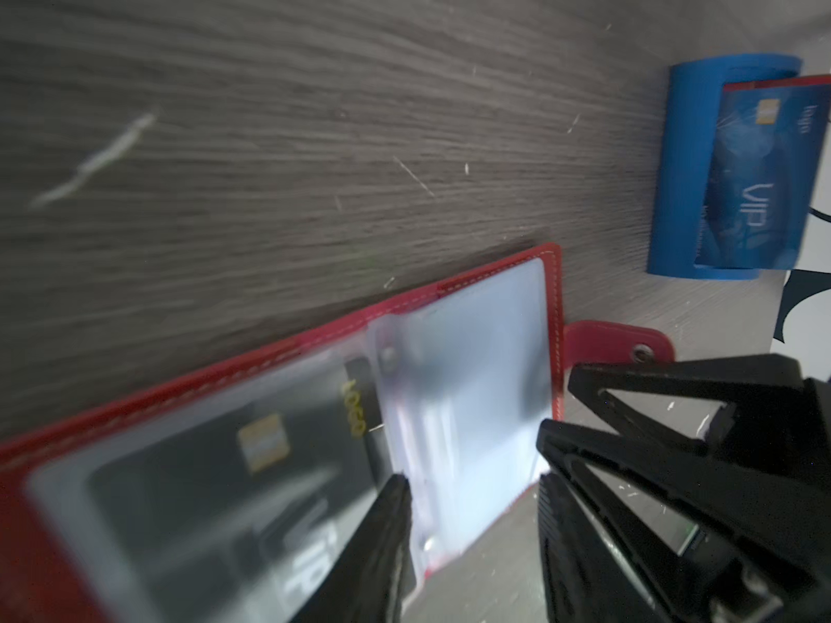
Relative to the claw's center line in the wrist camera, how far up or down is the red card at (780, 81) in centimeters? Roughly is fine. Return JSON. Count down as positive.
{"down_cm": -10}

How far ahead along the tool axis is the red card at (780, 81) from the TCP in centimeters? Roughly is fine. Return JSON.
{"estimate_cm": 13}

If you want to line up with the red card at (780, 81), is it a left or a right move? Return JSON.
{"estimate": "right"}

The gripper should point straight at the blue stand at (684, 162). How far must it move in each in-plane direction in centimeters? Roughly is fine. Return JSON. Count right and down as positive.
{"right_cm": 12, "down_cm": -7}

How far are the pincers' tips from the blue VIP card at (754, 179) in centimeters? Roughly is fine. Return JSON.
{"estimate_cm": 20}

